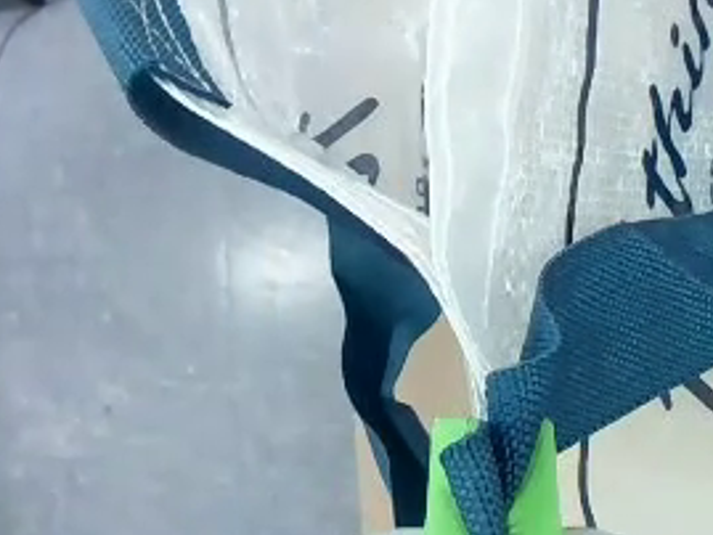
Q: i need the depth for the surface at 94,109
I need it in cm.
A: 144.6
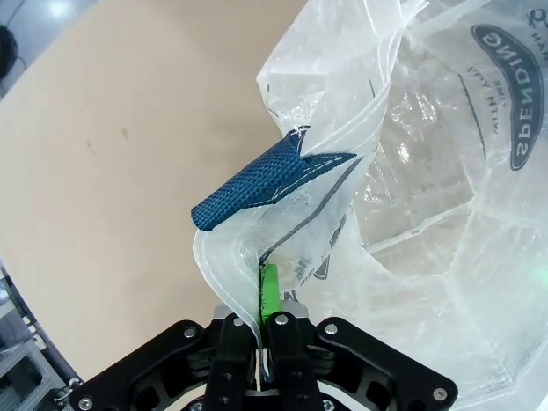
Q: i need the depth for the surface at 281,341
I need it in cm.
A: 9.8
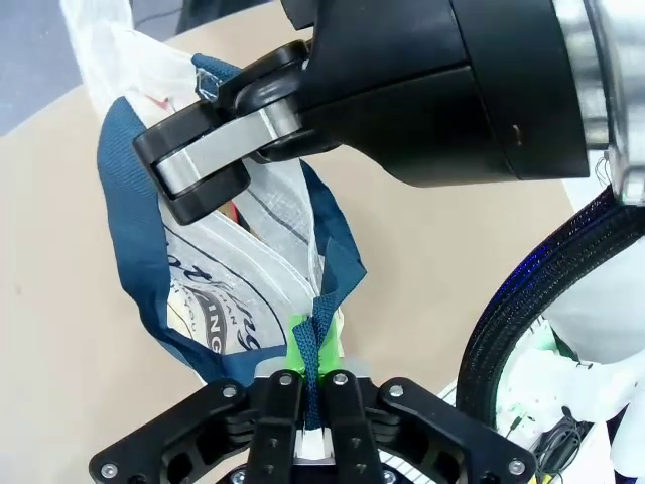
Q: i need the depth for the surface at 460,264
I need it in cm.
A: 49.6
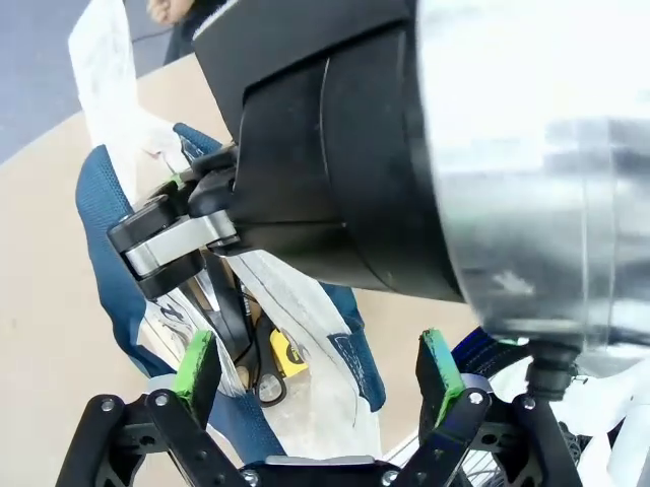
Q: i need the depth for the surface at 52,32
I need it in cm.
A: 101.4
